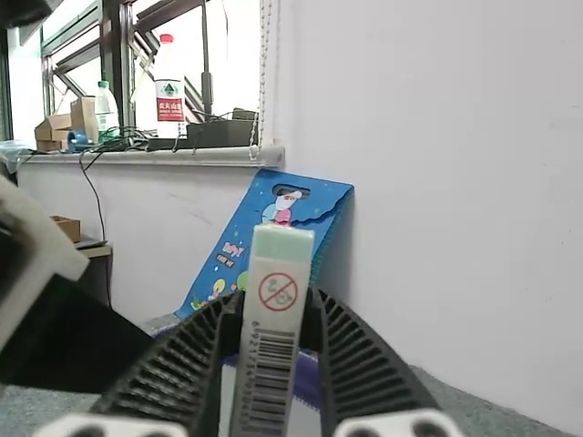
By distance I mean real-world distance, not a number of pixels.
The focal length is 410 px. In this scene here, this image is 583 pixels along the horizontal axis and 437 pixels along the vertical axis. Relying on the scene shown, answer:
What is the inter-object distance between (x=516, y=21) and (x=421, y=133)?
0.449ft

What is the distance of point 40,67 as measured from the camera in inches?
70.05

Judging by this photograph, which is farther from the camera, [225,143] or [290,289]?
[225,143]

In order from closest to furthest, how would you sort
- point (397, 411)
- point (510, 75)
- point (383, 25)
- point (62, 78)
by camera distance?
point (397, 411), point (510, 75), point (383, 25), point (62, 78)

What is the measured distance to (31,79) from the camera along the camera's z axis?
1.76 meters

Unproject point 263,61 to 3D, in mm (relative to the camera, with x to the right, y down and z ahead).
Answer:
(-56, -243, 634)

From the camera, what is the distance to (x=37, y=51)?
1.77 m

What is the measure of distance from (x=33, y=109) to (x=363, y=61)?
175.7cm

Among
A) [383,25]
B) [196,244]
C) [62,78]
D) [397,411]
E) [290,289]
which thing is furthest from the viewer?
[62,78]

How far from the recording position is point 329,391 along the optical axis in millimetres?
85

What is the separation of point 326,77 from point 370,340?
506mm

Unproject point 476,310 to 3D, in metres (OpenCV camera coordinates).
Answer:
(0.191, 0.099, 0.445)

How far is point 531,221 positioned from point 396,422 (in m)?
0.39

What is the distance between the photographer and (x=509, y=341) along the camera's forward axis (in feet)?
1.39

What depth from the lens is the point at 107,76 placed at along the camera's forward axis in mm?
1287

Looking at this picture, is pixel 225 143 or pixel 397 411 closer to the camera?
pixel 397 411

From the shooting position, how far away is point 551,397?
0.40 meters

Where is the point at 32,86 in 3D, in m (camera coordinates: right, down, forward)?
(-1.146, -0.565, 1.758)

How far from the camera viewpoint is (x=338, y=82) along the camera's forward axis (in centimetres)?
54.3

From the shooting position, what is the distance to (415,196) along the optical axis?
48.0 cm

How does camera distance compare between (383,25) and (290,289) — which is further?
(383,25)

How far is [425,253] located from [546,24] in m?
0.25

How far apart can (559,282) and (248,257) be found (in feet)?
1.23
